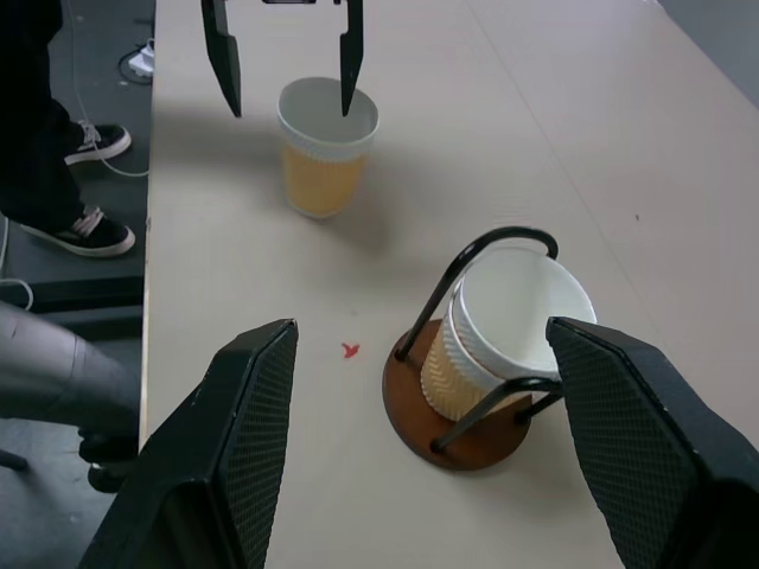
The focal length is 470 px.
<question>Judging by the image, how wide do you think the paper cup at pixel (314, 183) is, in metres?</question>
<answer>0.057 m.</answer>
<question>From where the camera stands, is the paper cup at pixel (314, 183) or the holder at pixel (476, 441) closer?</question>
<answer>The holder.</answer>
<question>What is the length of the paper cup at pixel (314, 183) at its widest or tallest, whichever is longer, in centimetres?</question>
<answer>10.1 cm.</answer>
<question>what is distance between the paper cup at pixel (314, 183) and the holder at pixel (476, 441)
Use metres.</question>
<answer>0.207 m.</answer>
